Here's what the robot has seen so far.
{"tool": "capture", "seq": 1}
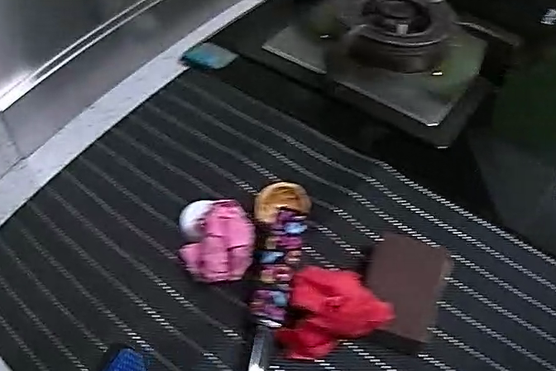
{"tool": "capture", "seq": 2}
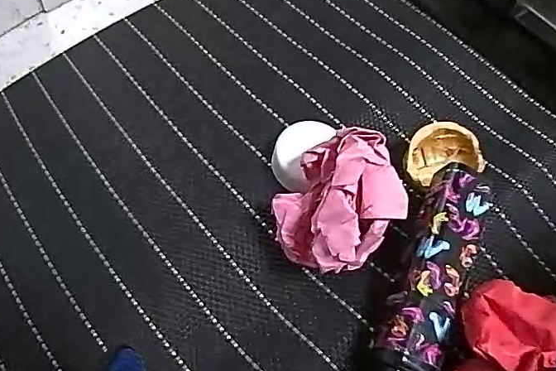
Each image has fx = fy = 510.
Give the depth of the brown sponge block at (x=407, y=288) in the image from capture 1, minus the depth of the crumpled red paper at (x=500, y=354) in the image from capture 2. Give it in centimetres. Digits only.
16.8
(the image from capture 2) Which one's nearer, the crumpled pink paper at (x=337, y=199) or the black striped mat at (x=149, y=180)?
crumpled pink paper
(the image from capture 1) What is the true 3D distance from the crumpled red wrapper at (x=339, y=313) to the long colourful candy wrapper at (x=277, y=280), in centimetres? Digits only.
4.6
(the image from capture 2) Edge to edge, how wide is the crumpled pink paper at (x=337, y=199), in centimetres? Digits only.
5.3
